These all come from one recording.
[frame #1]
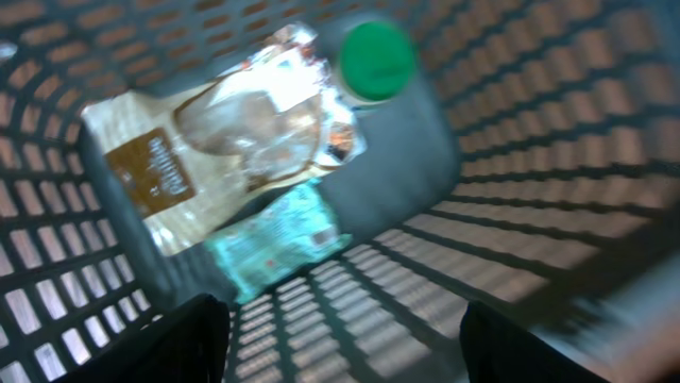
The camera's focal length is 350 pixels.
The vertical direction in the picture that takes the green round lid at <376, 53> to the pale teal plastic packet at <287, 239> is down.
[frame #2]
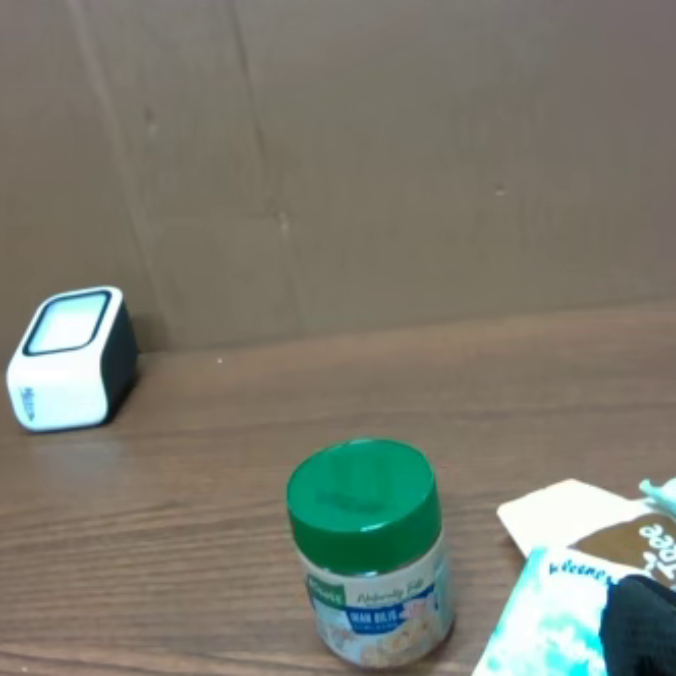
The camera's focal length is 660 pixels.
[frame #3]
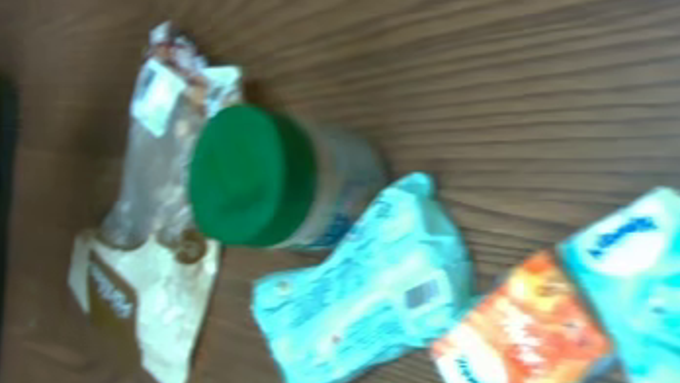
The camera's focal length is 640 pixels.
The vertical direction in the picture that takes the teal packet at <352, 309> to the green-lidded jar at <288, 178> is up.
